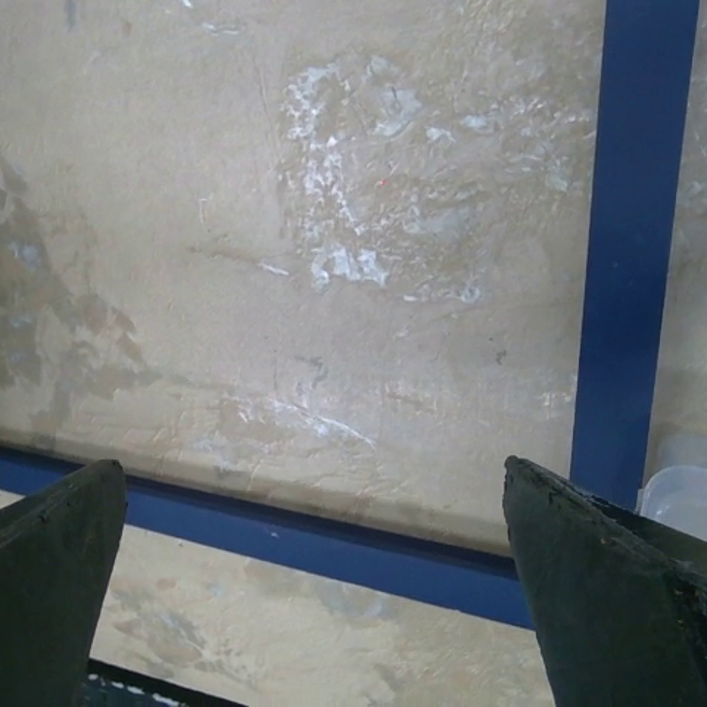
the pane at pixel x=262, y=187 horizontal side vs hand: Left
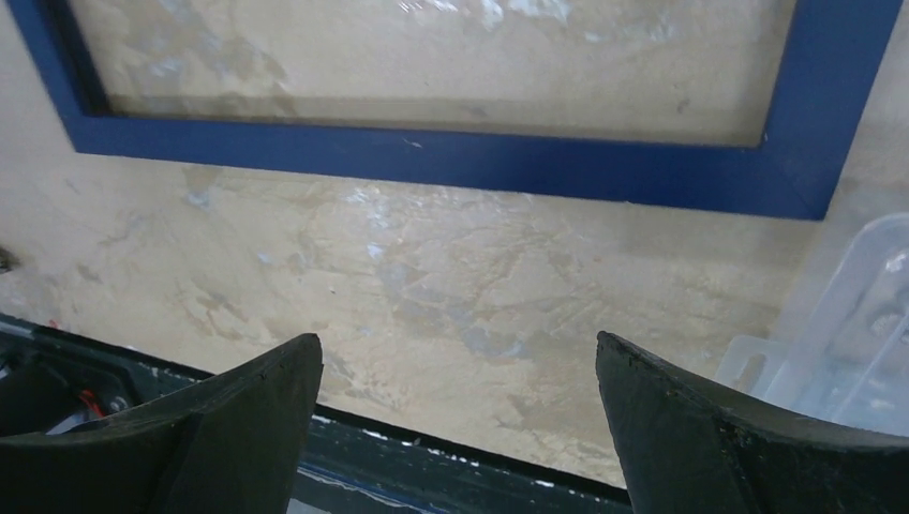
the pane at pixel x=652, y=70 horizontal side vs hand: Right
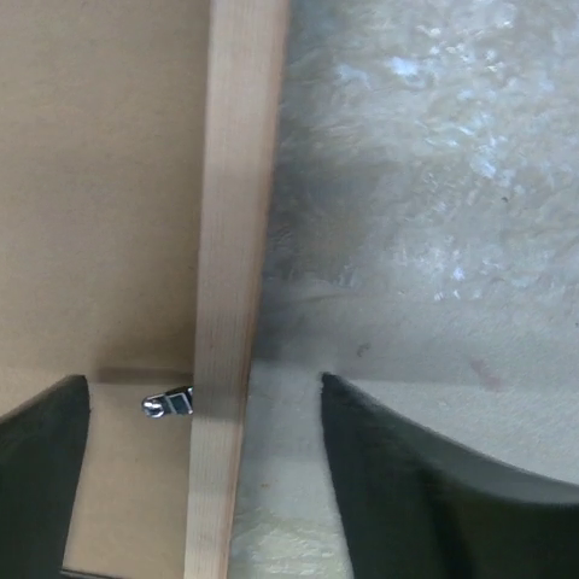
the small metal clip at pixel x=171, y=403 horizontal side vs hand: Left
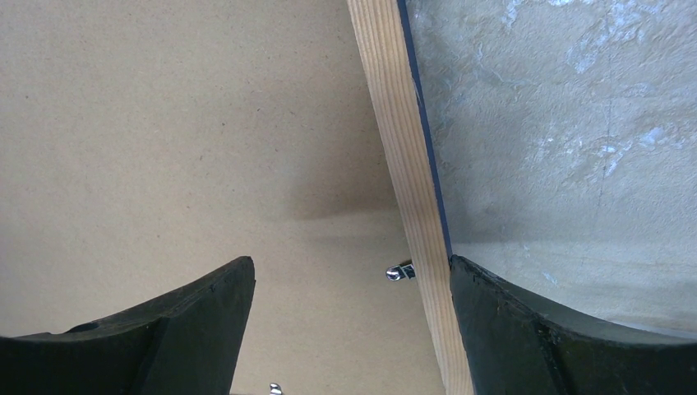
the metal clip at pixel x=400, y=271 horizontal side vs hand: Right
